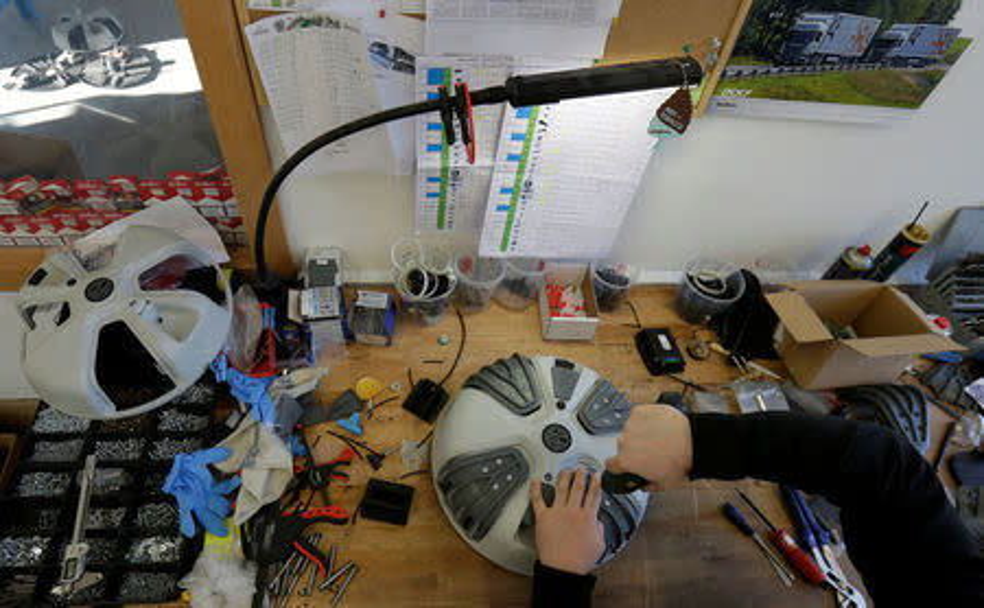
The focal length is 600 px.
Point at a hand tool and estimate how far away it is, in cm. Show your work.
Location: (77, 541)
Edge pixels: (68, 595), (90, 456)
Size in the image = √((90 - 68)² + (595 - 456)²) = 141 px
Real size ≈ 21.8 cm
Depth = focal length · real size / size in the image = 600 · 21.8 / 141 = 92.8 cm
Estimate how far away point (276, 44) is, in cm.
91.9
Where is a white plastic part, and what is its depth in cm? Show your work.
Location: (523, 434)
Edge pixels: (484, 556), (554, 359)
Size in the image = √((554 - 484)² + (556 - 359)²) = 209 px
Real size ≈ 35.6 cm
Depth = focal length · real size / size in the image = 600 · 35.6 / 209 = 102.2 cm
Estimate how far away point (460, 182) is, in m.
1.159
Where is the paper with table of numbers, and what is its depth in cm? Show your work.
Location: (567, 176)
Edge pixels: (493, 254), (657, 90)
Size in the image = √((657 - 493)² + (254 - 90)²) = 232 px
Real size ≈ 44.5 cm
Depth = focal length · real size / size in the image = 600 · 44.5 / 232 = 115.1 cm
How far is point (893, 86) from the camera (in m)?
1.096
